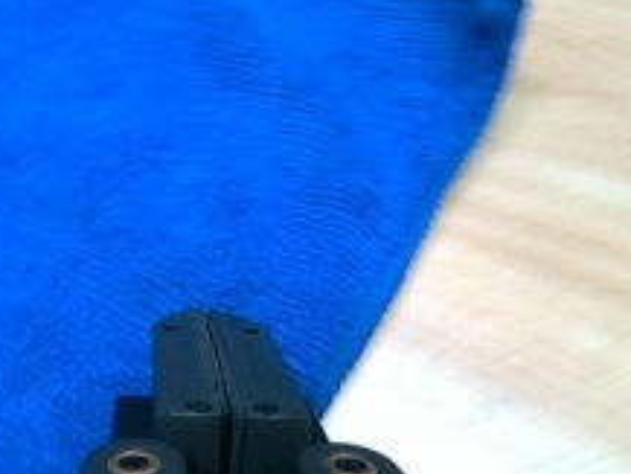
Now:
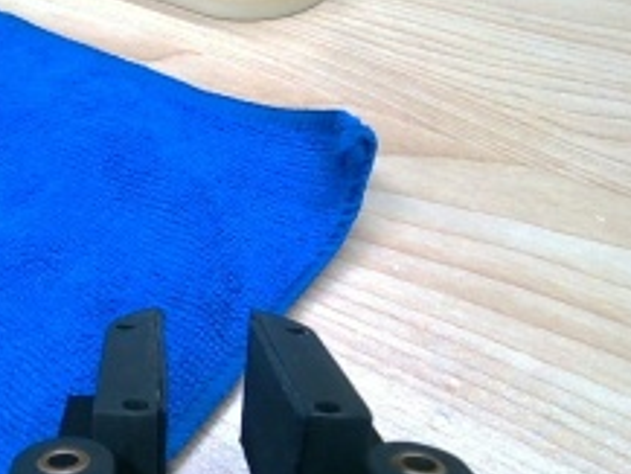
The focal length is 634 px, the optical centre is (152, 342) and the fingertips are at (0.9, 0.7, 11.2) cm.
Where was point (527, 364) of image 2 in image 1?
[593, 342]
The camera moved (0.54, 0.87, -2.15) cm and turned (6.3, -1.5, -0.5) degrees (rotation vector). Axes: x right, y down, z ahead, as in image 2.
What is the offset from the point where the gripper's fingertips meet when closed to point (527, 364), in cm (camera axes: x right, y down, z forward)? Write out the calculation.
Match in image 1: (593, 342)
Lens distortion: small
Corrected for the turn = (593, 342) rotated by (-6.3, 1.5, 0.5) degrees = (621, 417)
Shift in x = 621 - 527 = 94 px
Pixels from centre = 621 - 152 = 469 px
Depth = (focal length · move right - pixels from centre · move ahead) / shift = (634 · 0.54 - 469 · (-2.15)) / 94 = (342.36 - (-1008.35)) / 94 = 1350.71 / 94 = 14.4 cm
Right of the camera = (x - centre x) · depth / focal length = (527 - 152) · 14.4 / 634 = 8.5 cm
Down from the camera = (y - centre y) · depth / focal length = (364 - 342) · 14.4 / 634 = 0.5 cm
From the fingertips = (right, down, depth) - fingertips = (8.5, 0.5, 14.4) - (0.9, 0.7, 11.2) = (7.6, -0.2, 3.2) cm
Between the fingers? no
